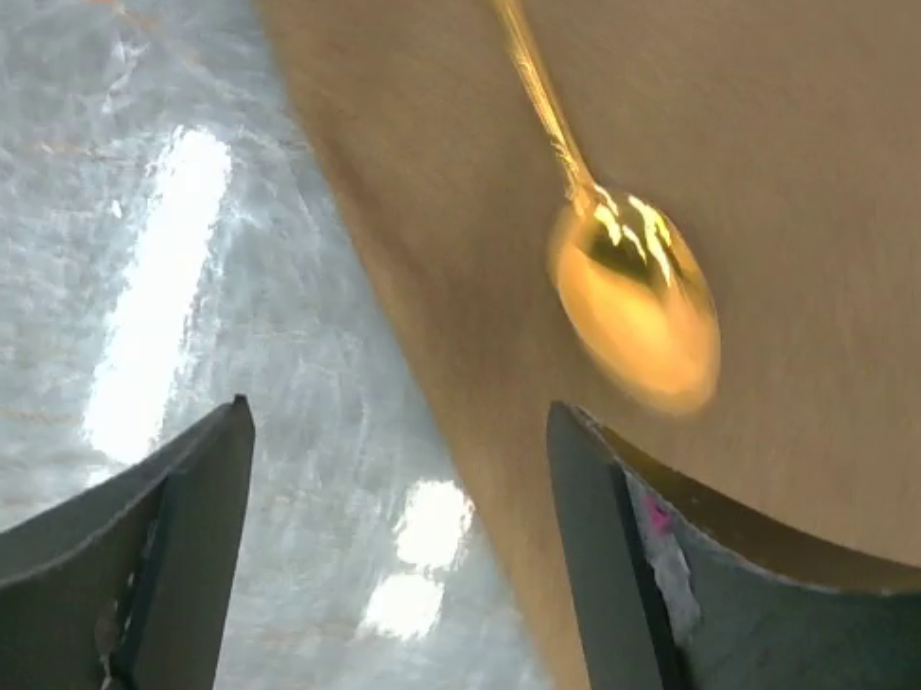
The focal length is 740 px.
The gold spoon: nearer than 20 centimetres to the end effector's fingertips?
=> yes
